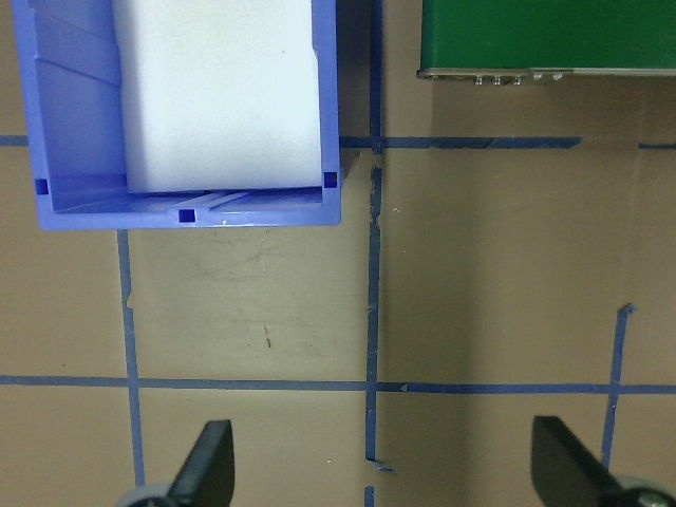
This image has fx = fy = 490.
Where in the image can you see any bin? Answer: <191, 206>
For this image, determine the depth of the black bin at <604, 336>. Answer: I don't see a black bin.
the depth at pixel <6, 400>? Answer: 509 mm.
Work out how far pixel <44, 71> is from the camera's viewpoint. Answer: 319 mm.
